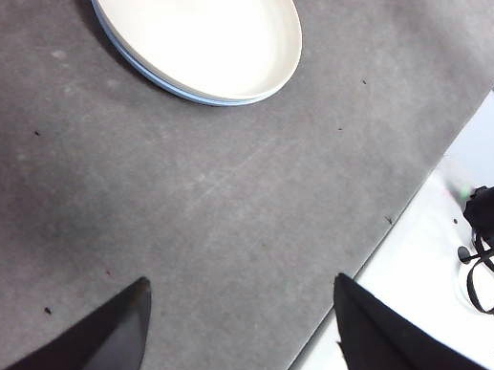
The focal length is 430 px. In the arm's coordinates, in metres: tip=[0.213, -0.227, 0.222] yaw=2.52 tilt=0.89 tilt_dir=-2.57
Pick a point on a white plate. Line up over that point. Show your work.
White plate: pixel (210, 23)
Where the gripper would land: (122, 350)
Offset right in the image ~ 0.046 m
Offset up in the image ~ 0.290 m
Image right, in the arm's axes = (cos(yaw), sin(yaw)) = (cos(2.52), sin(2.52)) = (-0.813, 0.582)
Image up, in the arm's axes = (-sin(yaw), cos(yaw)) = (-0.582, -0.813)
Move = offset right * image right + offset up * image up = 0.046 * (-0.813, 0.582) + 0.290 * (-0.582, -0.813) = (-0.206, -0.209) m
New position = tip + move = (0.213, -0.227) + (-0.206, -0.209) = (0.007, -0.436) m
Distance to move = sqrt((-0.206)**2 + (-0.209)**2) = 0.293 m
Lined up already (within 0.02 m)? 0.293 >= 0.02, so no
